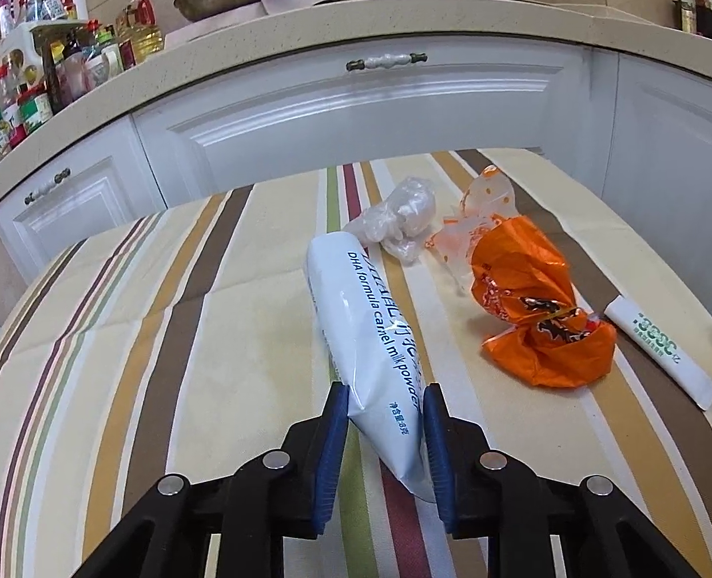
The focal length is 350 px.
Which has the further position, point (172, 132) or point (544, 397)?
point (172, 132)

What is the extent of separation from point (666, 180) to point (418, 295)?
0.544m

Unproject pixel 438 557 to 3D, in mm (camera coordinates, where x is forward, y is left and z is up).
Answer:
(104, -29, -103)

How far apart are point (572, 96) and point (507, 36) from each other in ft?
0.622

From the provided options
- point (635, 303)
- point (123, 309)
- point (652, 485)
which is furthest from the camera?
point (123, 309)

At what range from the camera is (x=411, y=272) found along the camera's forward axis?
0.775 feet

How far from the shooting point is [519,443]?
13.3 cm

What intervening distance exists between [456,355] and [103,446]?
0.225 metres

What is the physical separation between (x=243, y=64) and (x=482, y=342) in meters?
0.476

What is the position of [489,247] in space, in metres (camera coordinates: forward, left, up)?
(0.141, -0.056, 0.018)

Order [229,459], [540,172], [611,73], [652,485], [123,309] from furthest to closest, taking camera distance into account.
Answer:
[611,73] > [540,172] > [123,309] > [229,459] > [652,485]

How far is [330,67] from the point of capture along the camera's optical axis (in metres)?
0.437

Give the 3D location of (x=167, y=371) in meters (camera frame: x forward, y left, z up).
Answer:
(0.206, 0.126, -0.053)

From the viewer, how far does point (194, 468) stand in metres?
0.151

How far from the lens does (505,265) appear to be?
0.461 feet

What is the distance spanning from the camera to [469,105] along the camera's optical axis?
50.7cm

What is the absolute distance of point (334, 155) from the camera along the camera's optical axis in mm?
529

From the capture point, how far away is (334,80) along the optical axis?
454 millimetres

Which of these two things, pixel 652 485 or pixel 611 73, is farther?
pixel 611 73

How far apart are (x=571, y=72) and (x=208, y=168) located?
0.660 m

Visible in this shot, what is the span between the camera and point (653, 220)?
457 mm

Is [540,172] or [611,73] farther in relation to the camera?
[611,73]

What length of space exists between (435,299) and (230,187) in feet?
1.442
